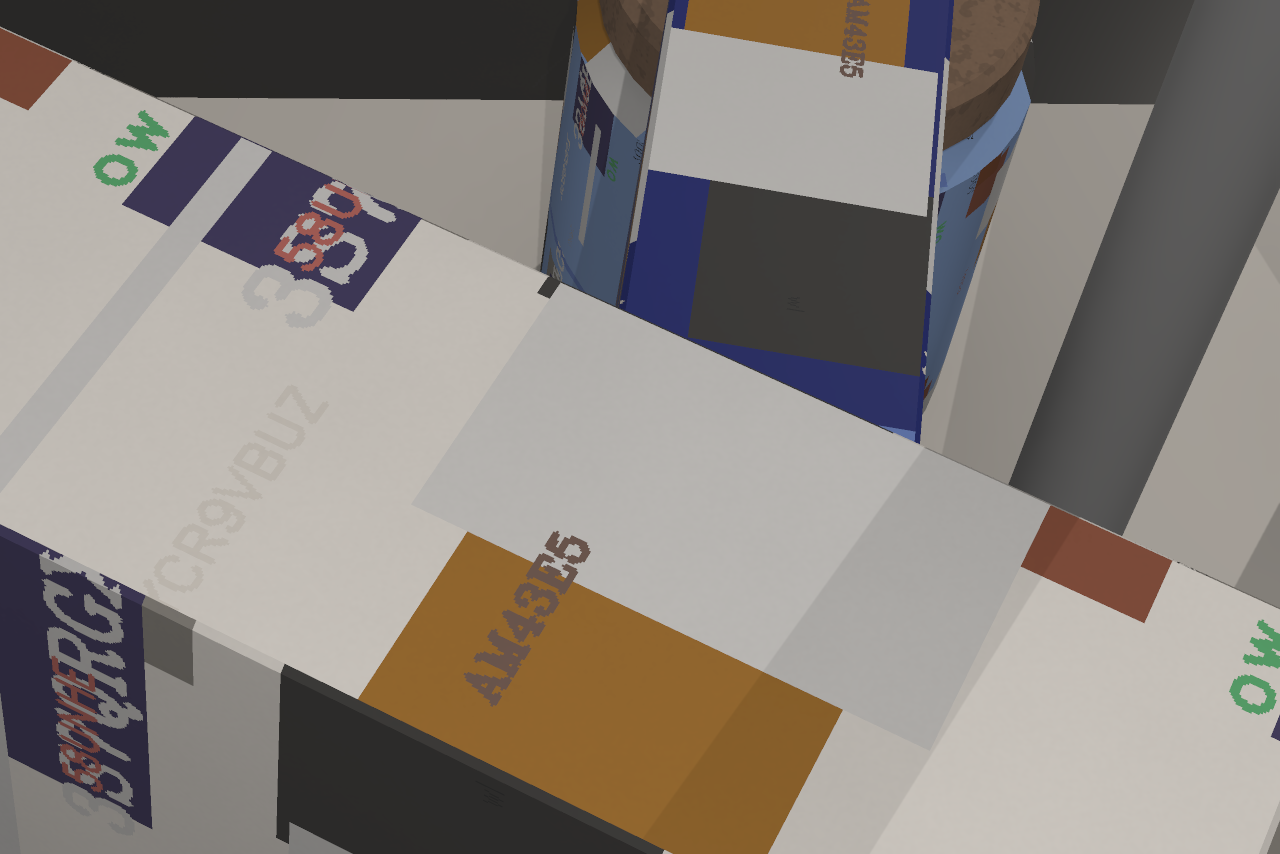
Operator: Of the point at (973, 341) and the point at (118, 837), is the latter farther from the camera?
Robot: no
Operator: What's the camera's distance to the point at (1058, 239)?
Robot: The camera is separated from the point at (1058, 239) by 599 millimeters.
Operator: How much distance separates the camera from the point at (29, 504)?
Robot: From where the picture was taken, the point at (29, 504) is about 291 millimeters away.
